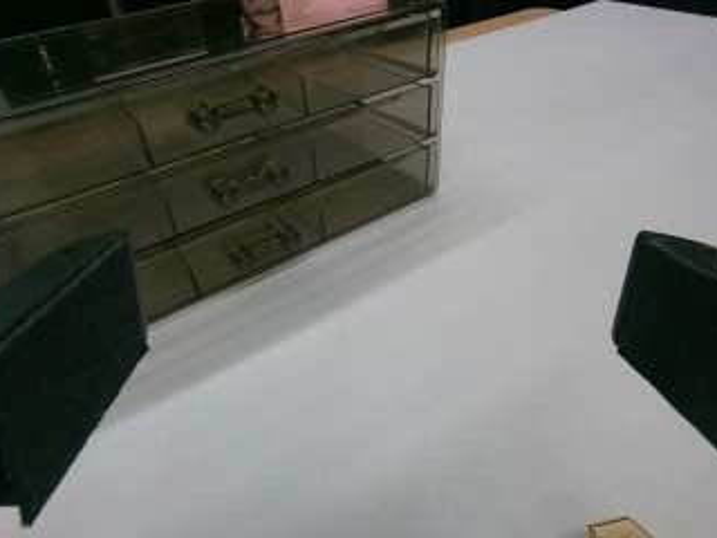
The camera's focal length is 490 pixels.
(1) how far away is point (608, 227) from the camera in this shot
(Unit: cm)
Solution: 27.6 cm
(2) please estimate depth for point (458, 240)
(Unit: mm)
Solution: 268 mm
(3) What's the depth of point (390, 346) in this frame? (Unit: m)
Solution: 0.209 m
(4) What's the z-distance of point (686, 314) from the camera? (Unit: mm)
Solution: 71 mm
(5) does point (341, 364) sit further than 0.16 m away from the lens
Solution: Yes
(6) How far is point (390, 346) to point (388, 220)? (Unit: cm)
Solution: 9.8 cm
